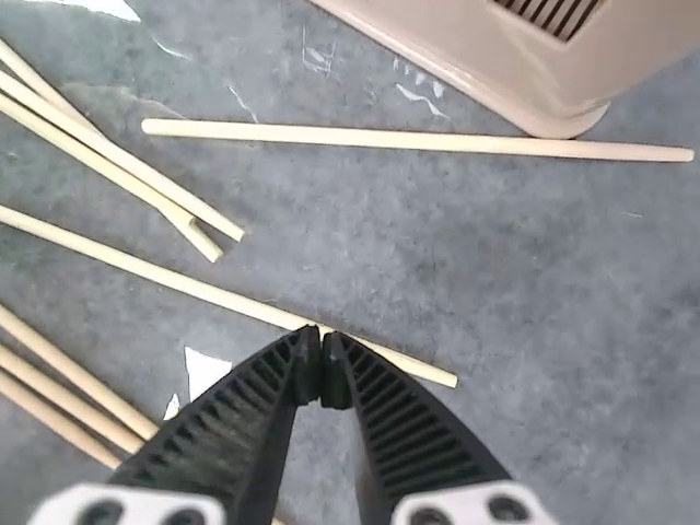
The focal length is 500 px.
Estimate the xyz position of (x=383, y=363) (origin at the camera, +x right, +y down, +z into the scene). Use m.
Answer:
(0.009, 0.025, 0.115)

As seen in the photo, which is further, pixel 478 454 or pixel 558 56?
pixel 558 56

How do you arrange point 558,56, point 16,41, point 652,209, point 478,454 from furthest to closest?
1. point 16,41
2. point 652,209
3. point 558,56
4. point 478,454

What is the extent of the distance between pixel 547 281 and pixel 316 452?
0.345 ft

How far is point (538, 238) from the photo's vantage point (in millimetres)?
176

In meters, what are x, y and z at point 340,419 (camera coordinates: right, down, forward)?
(-0.001, 0.061, 0.186)

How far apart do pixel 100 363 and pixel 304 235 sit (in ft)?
0.314

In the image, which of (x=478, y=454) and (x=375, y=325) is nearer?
(x=478, y=454)

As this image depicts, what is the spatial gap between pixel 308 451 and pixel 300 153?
11.2 cm

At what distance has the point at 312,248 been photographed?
185 millimetres

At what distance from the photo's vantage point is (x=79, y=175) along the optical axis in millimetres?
195

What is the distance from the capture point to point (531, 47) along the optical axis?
0.132m

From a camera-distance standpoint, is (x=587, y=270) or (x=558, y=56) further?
(x=587, y=270)

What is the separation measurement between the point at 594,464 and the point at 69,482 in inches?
7.90

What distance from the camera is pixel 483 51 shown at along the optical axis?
15.0cm

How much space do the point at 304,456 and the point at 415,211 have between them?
0.100 metres

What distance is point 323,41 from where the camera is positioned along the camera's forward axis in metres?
0.183

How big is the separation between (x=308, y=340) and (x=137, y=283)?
101mm

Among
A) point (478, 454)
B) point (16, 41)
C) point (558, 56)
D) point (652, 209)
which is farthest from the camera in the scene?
point (16, 41)

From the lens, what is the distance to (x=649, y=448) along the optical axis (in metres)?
0.174

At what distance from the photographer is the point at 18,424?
20.1 cm

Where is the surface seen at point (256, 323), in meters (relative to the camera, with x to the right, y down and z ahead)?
(-0.033, 0.025, 0.188)

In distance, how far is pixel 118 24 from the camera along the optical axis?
19.2 cm
